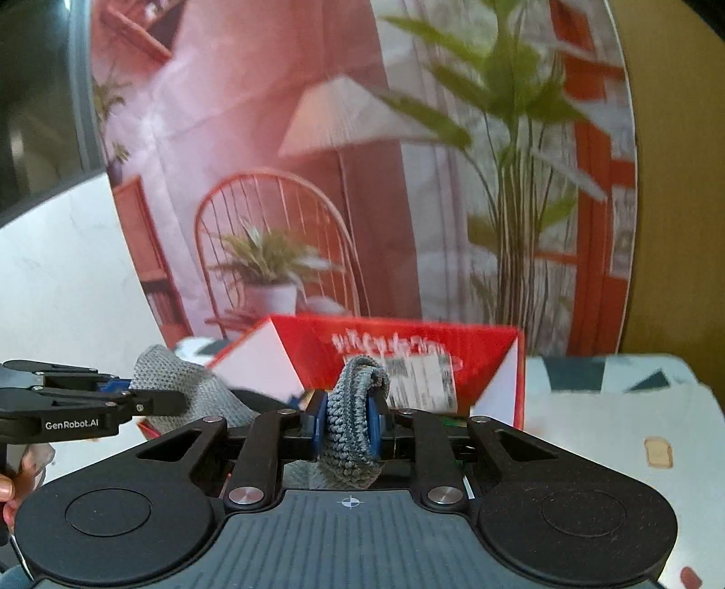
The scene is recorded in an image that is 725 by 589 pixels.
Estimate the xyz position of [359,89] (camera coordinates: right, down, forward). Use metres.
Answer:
(0.019, -0.361, 0.451)

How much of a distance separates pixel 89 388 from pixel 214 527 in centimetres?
23.4

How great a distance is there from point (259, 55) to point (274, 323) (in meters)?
0.490

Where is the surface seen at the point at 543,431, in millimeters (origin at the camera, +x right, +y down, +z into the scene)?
(223, 131, 322)

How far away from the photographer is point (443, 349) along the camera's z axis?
33.5 cm

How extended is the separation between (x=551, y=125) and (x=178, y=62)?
0.735m

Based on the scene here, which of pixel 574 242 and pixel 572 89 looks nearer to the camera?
pixel 572 89

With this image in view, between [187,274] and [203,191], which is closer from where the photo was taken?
[203,191]

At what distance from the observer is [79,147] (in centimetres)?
87.0

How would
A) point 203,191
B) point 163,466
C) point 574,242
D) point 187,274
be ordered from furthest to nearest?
point 187,274, point 203,191, point 574,242, point 163,466

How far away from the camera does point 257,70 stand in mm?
483

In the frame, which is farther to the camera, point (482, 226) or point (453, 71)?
point (482, 226)

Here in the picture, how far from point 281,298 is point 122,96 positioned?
2.347 feet

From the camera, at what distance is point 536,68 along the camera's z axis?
33.1 cm

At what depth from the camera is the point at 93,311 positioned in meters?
0.958

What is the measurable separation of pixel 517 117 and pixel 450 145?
11.7 centimetres

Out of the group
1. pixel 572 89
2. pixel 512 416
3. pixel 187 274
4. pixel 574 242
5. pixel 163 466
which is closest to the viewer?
pixel 163 466

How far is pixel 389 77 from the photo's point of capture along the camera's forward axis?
0.424m

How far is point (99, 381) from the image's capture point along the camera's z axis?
20.8cm

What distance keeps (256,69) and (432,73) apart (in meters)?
0.318

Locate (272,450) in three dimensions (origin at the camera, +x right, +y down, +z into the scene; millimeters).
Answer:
(-17, 31, 74)

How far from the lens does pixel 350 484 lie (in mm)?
117

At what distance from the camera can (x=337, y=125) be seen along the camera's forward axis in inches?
19.52
